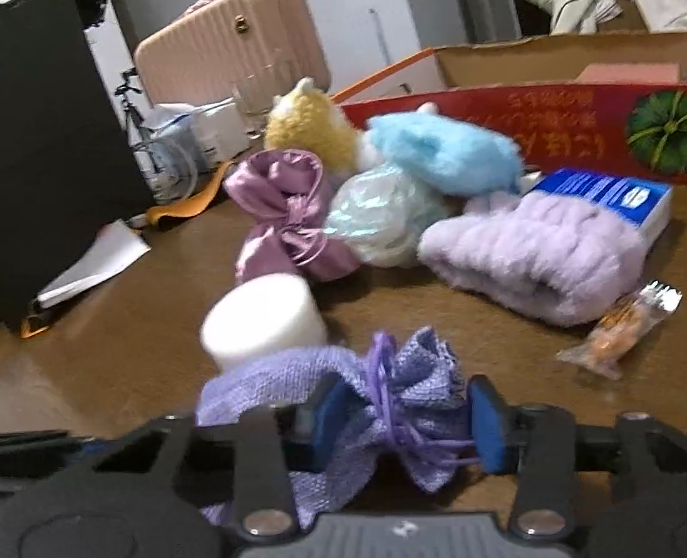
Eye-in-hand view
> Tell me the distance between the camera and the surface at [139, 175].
Roughly 533 millimetres from the viewpoint.
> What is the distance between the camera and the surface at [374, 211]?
The depth is 246 millimetres.
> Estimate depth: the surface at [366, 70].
Somewhere near 2920 millimetres.
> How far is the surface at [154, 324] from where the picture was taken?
Its depth is about 325 millimetres.
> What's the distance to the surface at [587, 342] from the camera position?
Estimated at 164 millimetres.
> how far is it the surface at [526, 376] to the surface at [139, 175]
Roughly 514 millimetres.
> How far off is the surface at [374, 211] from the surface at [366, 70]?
About 3005 millimetres.
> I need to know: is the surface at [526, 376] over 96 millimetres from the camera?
yes
